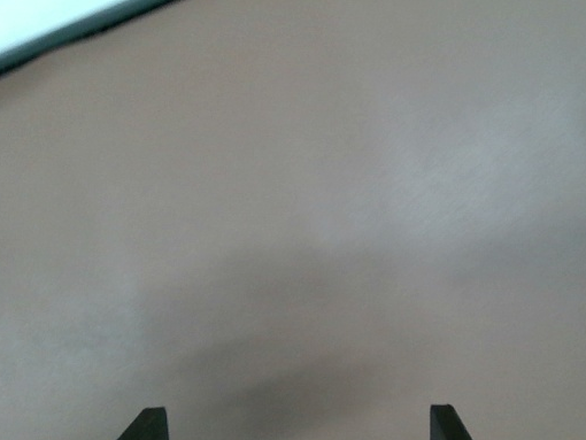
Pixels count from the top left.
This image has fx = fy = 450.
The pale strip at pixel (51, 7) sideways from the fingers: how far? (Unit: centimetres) Around 19.8 centimetres left.
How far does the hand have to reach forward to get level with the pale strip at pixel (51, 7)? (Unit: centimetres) 19.6 centimetres from the fingertips.
